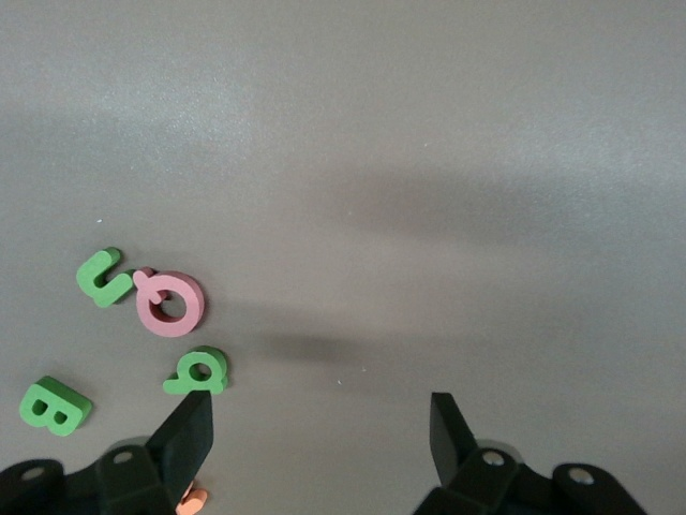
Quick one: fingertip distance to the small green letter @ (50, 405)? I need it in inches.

6.2

